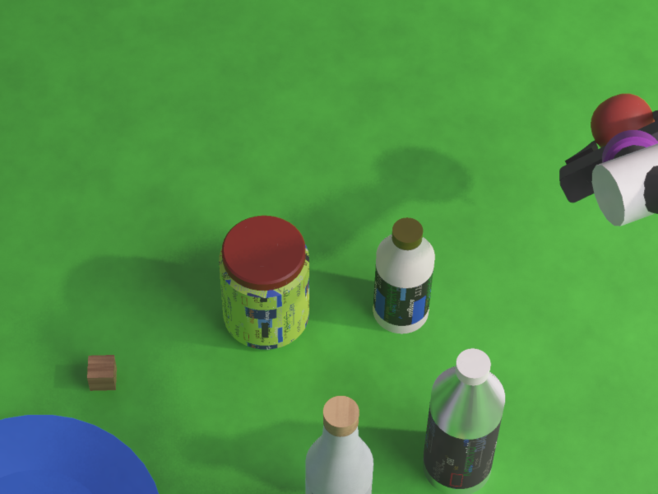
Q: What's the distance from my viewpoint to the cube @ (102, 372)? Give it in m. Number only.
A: 1.64
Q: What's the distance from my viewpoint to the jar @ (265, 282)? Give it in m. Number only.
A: 1.58
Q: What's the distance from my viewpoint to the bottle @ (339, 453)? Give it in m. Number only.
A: 1.41
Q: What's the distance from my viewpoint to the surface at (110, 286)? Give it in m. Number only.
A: 1.73
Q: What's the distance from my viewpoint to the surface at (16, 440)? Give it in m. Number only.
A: 1.61
